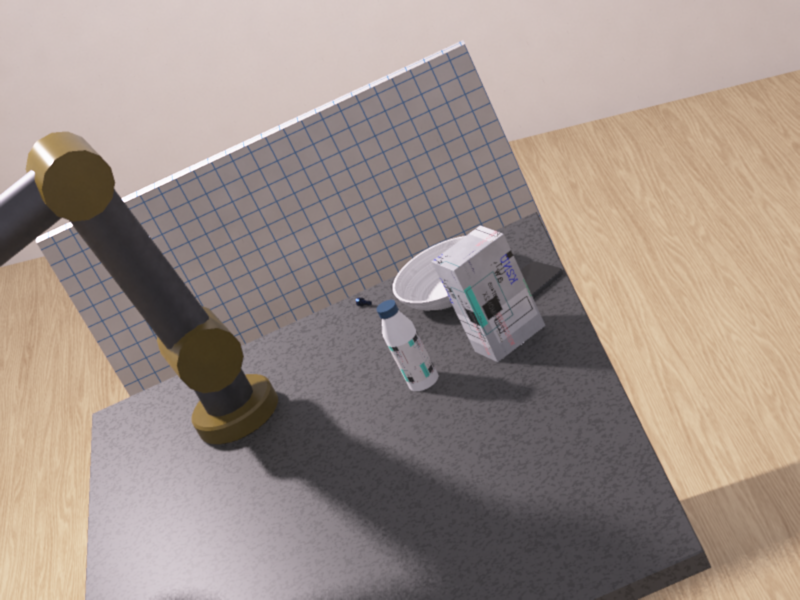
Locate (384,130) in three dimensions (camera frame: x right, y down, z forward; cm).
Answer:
(-2.8, -30.2, 317.4)

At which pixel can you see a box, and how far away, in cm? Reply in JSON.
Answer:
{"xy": [488, 293], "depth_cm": 256.7}

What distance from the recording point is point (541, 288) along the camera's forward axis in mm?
2716

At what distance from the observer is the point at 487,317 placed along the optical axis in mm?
2576

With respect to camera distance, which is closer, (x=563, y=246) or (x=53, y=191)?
(x=53, y=191)

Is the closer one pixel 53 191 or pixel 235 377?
pixel 53 191

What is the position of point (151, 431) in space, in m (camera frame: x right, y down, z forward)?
(-0.399, 0.211, 2.865)

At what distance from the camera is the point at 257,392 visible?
9.032ft

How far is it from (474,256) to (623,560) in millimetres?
580

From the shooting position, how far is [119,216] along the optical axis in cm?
257.0

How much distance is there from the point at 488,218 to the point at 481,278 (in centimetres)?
73.6

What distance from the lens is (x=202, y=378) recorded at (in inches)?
105.39

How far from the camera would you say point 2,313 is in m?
5.887

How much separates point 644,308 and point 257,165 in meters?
1.429

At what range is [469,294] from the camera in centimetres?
255.0

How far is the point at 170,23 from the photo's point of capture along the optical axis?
5.447 meters

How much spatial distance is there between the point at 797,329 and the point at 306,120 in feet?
4.543

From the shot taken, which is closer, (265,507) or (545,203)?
(265,507)
